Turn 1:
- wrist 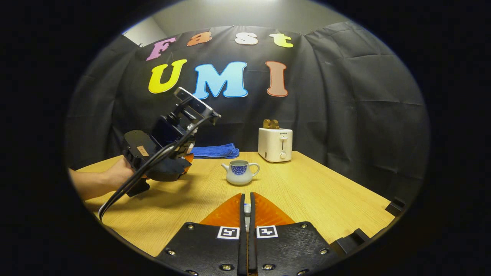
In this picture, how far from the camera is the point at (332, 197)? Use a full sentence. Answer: Measured from the camera, the point at (332, 197) is 0.228 meters away.
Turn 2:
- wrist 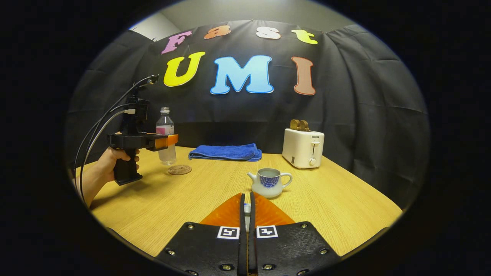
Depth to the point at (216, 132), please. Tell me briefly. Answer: The point at (216, 132) is at a depth of 0.683 meters.
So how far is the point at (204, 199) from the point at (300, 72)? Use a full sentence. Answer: The distance from the point at (204, 199) to the point at (300, 72) is 0.843 meters.
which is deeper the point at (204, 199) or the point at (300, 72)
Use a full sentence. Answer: Between the point at (204, 199) and the point at (300, 72), the one lying at greater depth is the point at (300, 72).
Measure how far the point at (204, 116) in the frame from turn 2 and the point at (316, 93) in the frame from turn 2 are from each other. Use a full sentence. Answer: The straight-line distance between the point at (204, 116) in the frame from turn 2 and the point at (316, 93) in the frame from turn 2 is 0.697 meters.
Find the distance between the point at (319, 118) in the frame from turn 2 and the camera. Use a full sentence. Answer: The depth of the point at (319, 118) in the frame from turn 2 is 0.637 meters.
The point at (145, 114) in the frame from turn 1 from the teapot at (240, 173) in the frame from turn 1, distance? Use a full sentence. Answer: The direct distance between the point at (145, 114) in the frame from turn 1 and the teapot at (240, 173) in the frame from turn 1 works out to 0.838 meters.
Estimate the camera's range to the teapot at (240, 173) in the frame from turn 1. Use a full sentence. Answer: The range from the camera to the teapot at (240, 173) in the frame from turn 1 is 0.336 meters.
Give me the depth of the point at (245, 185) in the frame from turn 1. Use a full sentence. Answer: The camera is separated from the point at (245, 185) in the frame from turn 1 by 0.339 meters.
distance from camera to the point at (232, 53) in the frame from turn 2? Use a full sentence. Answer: The depth at the point at (232, 53) in the frame from turn 2 is 0.575 meters.
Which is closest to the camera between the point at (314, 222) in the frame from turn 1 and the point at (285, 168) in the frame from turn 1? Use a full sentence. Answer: Out of the point at (314, 222) in the frame from turn 1 and the point at (285, 168) in the frame from turn 1, closest to the camera is the point at (314, 222) in the frame from turn 1.
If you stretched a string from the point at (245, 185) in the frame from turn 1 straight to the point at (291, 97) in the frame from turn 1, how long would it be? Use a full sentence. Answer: A straight line from the point at (245, 185) in the frame from turn 1 to the point at (291, 97) in the frame from turn 1 would be 0.702 meters long.
